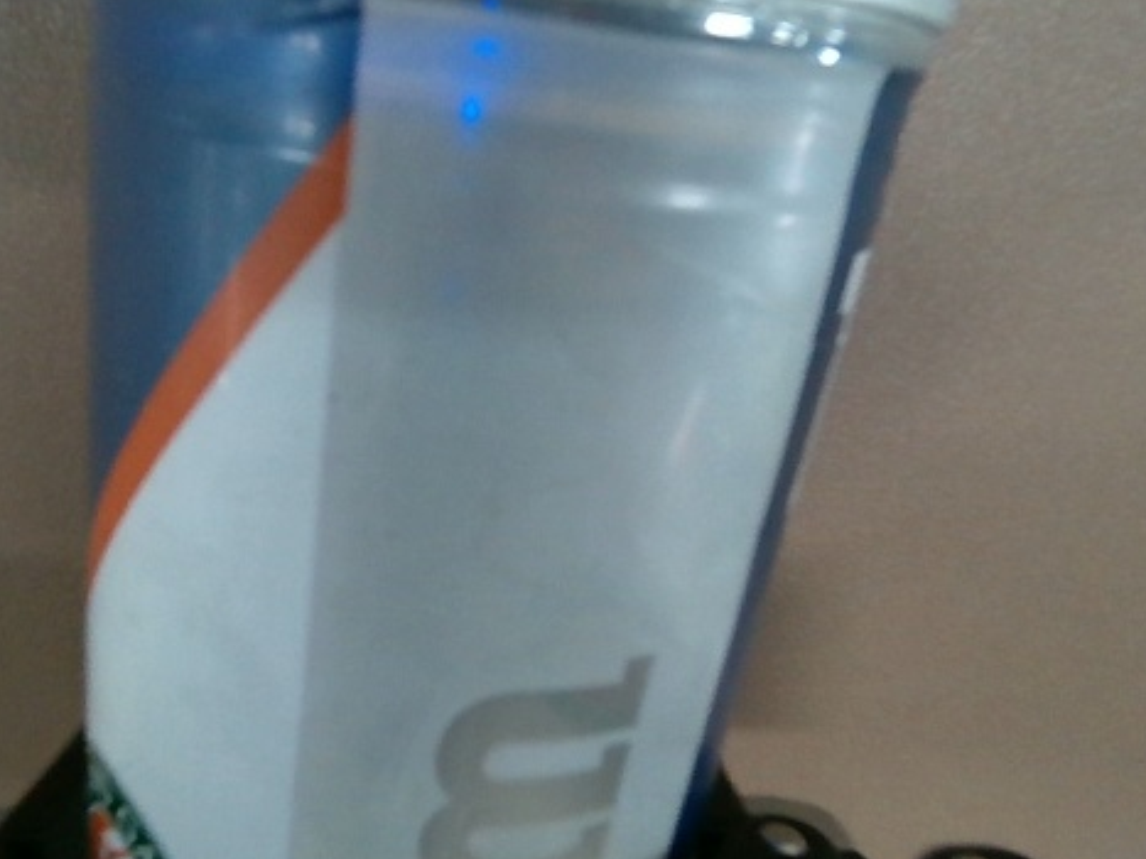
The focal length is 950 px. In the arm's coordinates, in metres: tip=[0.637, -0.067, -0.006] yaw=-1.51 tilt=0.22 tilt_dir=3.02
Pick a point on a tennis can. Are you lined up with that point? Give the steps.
Tennis can: pixel (477, 445)
Going straight down, the gripper lands at: (394, 720)
Error right in the image ≈ 0.014 m
Error up in the image ≈ 0.072 m
Image right, in the arm's axes = (cos(yaw), sin(yaw)) = (cos(-1.51), sin(-1.51)) = (0.061, -0.998)
Image up, in the arm's axes = (-sin(yaw), cos(yaw)) = (0.998, 0.061)
Move = error right · image right + error up · image up = 0.014 · (0.061, -0.998) + 0.072 · (0.998, 0.061) = (0.073, -0.010) m
Target = tip + move = (0.637, -0.067) + (0.073, -0.010) = (0.710, -0.077) m
Length of the move = √(0.073² + (-0.010)²) = 0.074 m
Lined up (within 0.02 m)? 0.074 ≥ 0.02, so no
